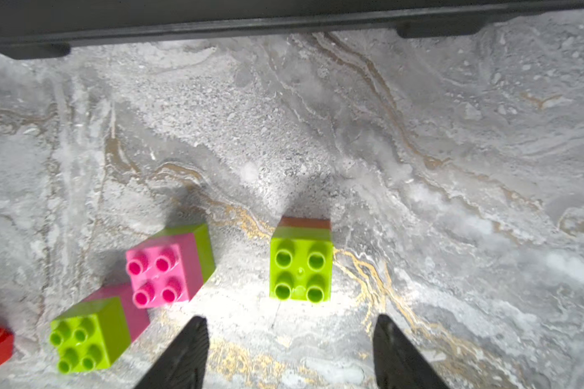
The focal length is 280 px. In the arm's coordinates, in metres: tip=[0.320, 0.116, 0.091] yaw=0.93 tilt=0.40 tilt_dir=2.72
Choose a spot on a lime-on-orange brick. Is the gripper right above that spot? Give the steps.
Lime-on-orange brick: at (301, 268)
Spot straight below the gripper: (301, 273)
Error right in the picture ≈ 0.000 m
Error up in the picture ≈ 0.002 m
Picture right, in the arm's axes = (cos(yaw), sin(yaw)) = (cos(0.93), sin(0.93)) = (0.598, 0.802)
Picture up, in the arm's axes = (-sin(yaw), cos(yaw)) = (-0.802, 0.598)
Move = error right × picture right + error up × picture up = 0.000 × (0.598, 0.802) + 0.002 × (-0.802, 0.598) = (-0.002, 0.001) m
New position = tip + move = (0.320, 0.116) + (-0.002, 0.001) = (0.318, 0.117) m
Distance to move = √((-0.002)² + 0.001²) = 0.002 m
Lined up (within 0.02 m)? 0.002 < 0.02, so yes
